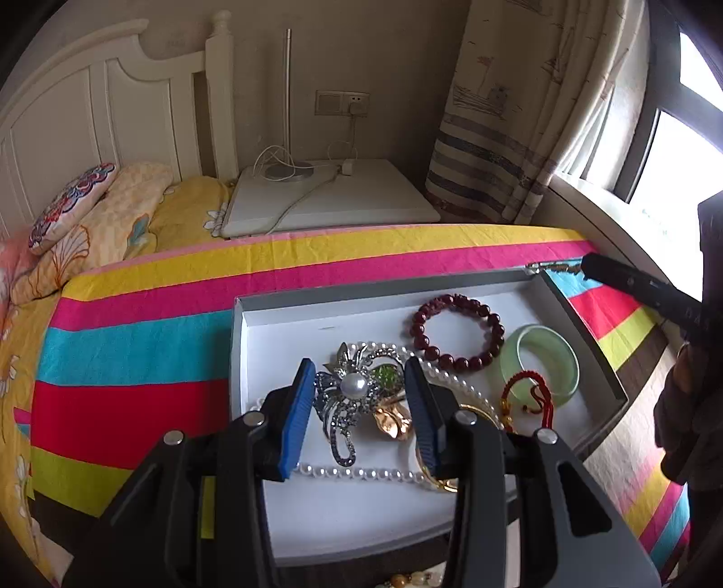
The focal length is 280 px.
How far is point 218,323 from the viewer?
20.5 centimetres

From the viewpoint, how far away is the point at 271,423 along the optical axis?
77 millimetres

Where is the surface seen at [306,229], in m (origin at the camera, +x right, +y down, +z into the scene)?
(-0.119, -0.150, 0.596)

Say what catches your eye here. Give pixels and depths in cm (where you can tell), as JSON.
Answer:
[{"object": "grey tray", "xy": [239, 326], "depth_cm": 17.7}, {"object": "pearl necklace", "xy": [361, 473]}, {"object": "dark red bead bracelet", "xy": [459, 332]}, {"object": "white bedside table", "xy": [326, 199], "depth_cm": 65.6}, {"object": "red cord", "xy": [528, 398]}, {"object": "jade bangle", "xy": [543, 359]}]

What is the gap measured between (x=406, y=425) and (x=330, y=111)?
36.03 inches

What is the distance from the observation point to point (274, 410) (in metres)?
0.08

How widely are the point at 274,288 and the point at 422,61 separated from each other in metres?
0.93

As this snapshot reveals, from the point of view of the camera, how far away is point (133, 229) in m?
0.50

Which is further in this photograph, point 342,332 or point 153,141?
point 153,141

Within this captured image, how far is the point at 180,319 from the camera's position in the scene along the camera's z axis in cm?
20.3

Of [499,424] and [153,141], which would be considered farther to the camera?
[153,141]

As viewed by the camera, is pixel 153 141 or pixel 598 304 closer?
pixel 598 304

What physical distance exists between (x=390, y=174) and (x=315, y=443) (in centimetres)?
82.6

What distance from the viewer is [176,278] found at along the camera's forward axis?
0.23m

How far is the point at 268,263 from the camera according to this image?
26.0 cm

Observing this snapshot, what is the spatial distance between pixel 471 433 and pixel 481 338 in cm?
16.3

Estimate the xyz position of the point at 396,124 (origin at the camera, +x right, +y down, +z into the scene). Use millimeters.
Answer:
(125, -603, 832)

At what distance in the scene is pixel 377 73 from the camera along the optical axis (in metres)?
0.68
